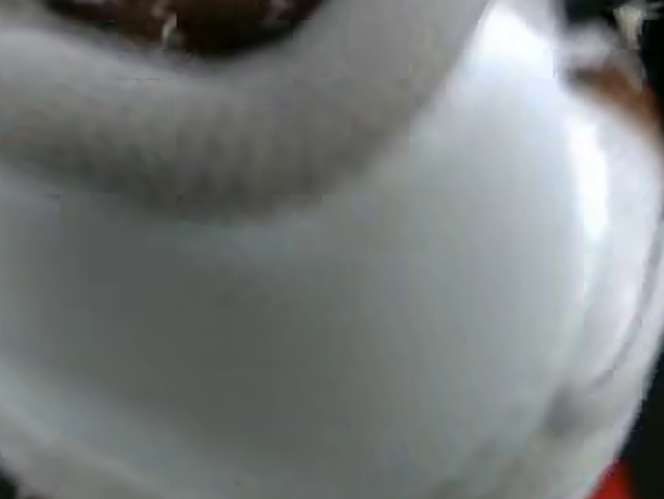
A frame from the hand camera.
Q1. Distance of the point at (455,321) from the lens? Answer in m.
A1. It's about 0.056 m away.

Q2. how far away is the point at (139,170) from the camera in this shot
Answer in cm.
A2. Looks like 5.3 cm.

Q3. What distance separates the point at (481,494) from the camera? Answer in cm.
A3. Approximately 5.9 cm.

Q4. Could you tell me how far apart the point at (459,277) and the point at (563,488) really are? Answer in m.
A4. ~0.022 m

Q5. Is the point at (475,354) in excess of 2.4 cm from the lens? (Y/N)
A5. Y.

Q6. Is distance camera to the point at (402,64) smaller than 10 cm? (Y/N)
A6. Y.

